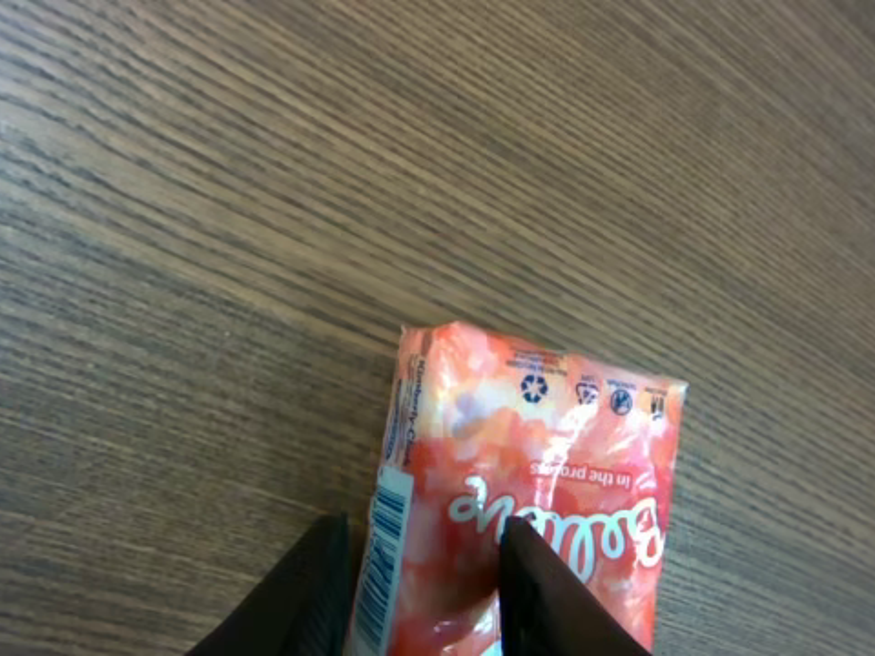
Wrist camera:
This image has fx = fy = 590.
What move do the gripper fingers need, in their own frame, to reach the red packet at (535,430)?
right by 0.019 m; up by 0.014 m; forward by 0.012 m
